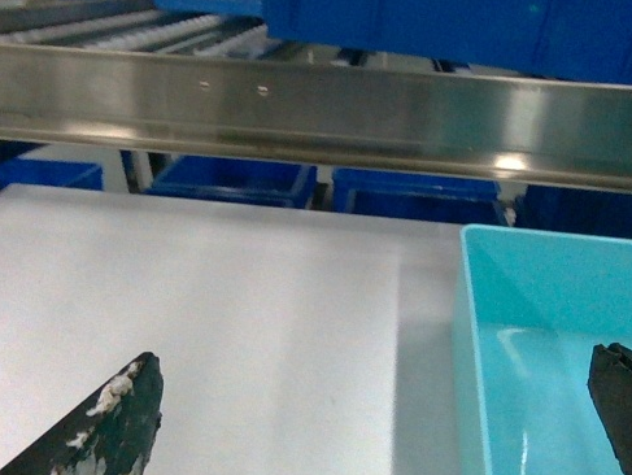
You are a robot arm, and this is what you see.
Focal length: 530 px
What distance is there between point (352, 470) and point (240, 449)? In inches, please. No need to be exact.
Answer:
3 in
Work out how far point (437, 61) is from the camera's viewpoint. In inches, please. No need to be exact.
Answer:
25 in
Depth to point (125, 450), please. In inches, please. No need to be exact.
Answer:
3 in
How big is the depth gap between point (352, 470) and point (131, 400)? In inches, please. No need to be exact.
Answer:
10 in
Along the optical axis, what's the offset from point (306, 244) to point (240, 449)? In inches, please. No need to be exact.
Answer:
-8 in
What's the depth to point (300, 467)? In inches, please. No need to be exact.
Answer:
14 in
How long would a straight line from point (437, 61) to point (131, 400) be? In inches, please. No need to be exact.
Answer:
25 in
